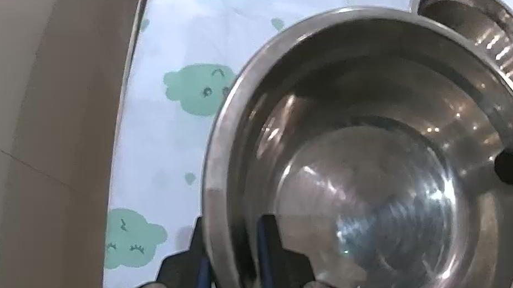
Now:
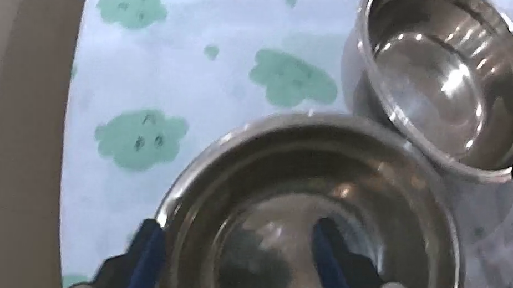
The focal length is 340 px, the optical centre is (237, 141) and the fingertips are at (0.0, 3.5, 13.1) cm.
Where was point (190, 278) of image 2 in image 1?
[252, 204]
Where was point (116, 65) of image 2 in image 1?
[188, 23]
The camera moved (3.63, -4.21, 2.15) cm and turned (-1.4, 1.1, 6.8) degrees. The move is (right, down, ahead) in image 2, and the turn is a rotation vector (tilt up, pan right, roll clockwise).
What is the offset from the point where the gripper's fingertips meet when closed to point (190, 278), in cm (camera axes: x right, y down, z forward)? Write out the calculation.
Same point in image 1: (252, 204)
Lens distortion: too large to triangulate
Estimated depth ≈ 17.7 cm
Right of the camera ≈ -2.6 cm
Down from the camera ≈ 7.6 cm
From the fingertips = (right, down, depth) − fingertips = (-2.6, 7.6, 17.7) − (0.0, 3.5, 13.1) = (-2.6, 4.1, 4.6) cm
If I closed now, would that point be between the fingertips? no
